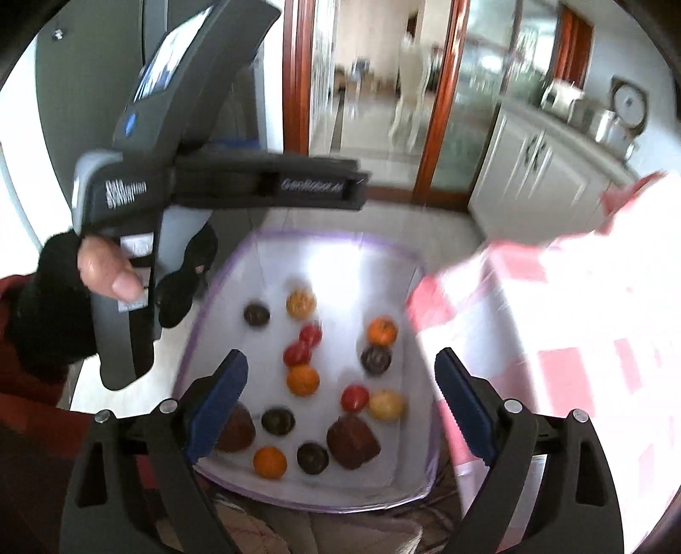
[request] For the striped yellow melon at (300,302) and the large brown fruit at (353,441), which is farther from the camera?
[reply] The striped yellow melon
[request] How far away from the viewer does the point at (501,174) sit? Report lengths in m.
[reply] Approximately 1.000 meters
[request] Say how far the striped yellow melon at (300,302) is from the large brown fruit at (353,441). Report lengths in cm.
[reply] Approximately 21.3 centimeters
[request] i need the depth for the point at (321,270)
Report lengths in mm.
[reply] Approximately 410 millimeters
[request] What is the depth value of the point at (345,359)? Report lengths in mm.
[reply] Approximately 363 millimeters
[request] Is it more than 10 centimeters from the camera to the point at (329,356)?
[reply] Yes
